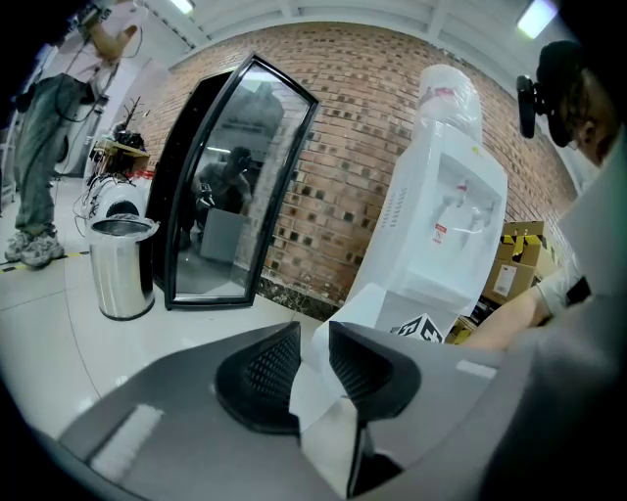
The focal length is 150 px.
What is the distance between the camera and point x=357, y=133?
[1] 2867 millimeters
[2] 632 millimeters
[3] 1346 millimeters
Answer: [2]
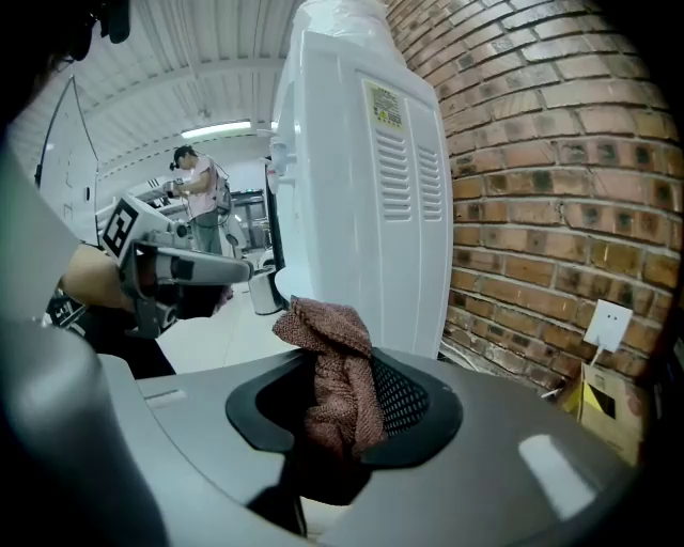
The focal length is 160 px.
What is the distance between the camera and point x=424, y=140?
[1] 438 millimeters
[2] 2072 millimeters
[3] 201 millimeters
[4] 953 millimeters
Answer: [3]
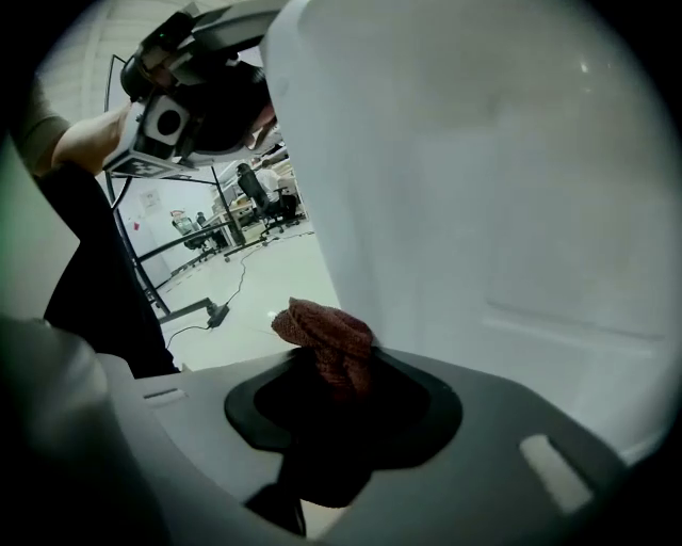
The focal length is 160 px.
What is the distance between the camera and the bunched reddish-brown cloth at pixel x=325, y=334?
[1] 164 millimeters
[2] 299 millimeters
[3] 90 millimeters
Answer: [3]
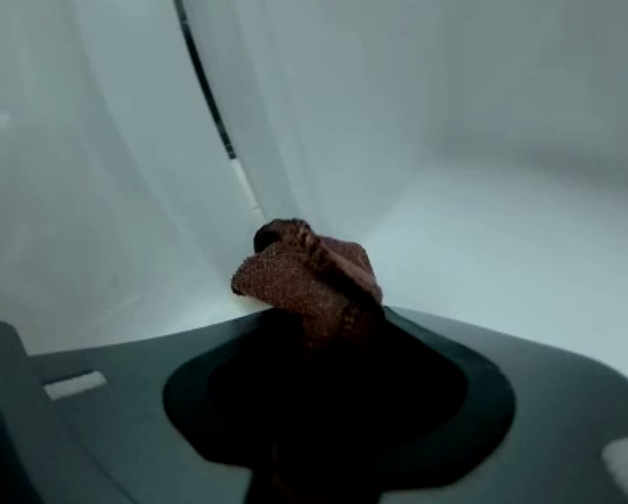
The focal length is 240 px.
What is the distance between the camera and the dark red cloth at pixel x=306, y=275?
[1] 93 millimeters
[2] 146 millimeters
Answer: [1]
